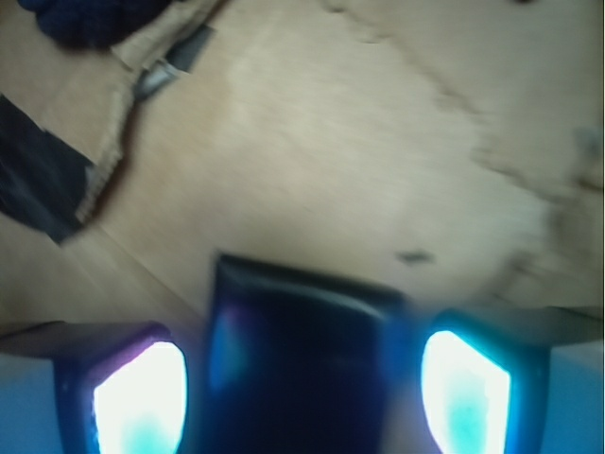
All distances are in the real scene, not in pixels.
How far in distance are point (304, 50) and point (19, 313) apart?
0.372 ft

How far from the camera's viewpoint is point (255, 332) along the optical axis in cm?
7.8

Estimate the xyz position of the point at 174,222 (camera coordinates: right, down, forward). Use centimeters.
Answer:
(-3.1, -0.3, 8.7)

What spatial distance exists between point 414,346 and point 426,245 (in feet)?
0.091

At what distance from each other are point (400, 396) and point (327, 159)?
0.222 feet

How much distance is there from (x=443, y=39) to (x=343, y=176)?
4.6 centimetres

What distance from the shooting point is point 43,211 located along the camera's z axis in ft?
0.277

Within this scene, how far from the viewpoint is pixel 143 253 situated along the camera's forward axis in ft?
0.287

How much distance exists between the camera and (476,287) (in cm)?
8.2

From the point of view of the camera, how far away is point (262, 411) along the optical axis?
3.10 inches

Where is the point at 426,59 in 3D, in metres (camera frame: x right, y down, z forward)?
(0.037, -0.046, 0.081)

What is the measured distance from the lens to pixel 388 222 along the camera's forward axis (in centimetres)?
8.4

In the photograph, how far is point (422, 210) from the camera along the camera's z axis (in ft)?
0.271

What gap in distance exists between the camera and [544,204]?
79 mm

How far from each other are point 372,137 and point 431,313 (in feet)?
0.164

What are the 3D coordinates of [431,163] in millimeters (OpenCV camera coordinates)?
(38, -18, 82)

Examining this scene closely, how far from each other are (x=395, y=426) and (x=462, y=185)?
0.068m

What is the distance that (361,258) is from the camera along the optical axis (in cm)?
8.5
